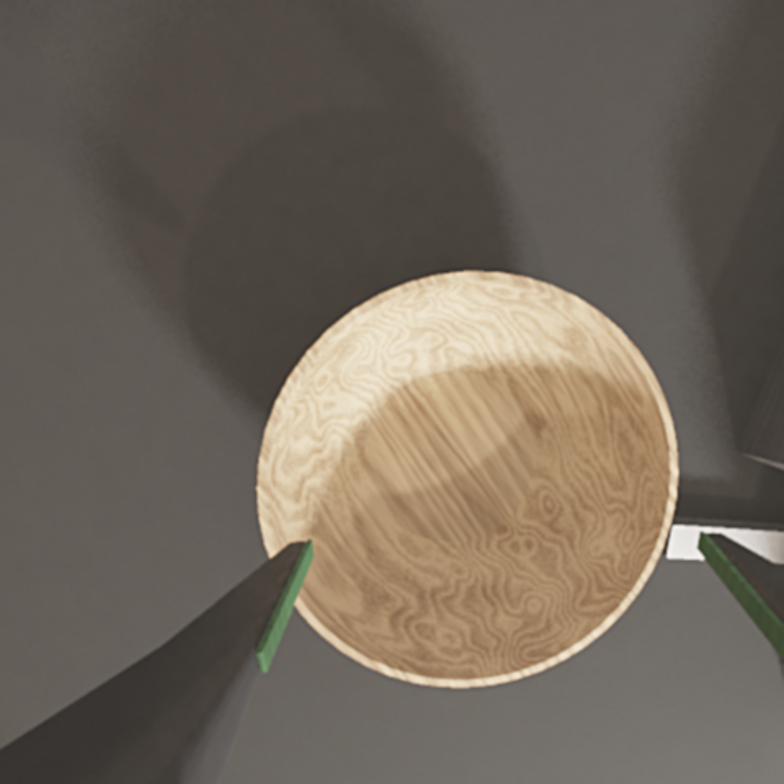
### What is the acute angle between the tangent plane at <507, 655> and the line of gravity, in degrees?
10°

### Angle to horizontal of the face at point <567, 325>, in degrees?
74°

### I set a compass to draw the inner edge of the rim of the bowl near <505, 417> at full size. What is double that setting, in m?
0.111 metres

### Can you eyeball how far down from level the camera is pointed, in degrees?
86°

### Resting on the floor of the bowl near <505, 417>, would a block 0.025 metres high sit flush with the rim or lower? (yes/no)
yes

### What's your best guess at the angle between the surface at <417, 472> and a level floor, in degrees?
0°

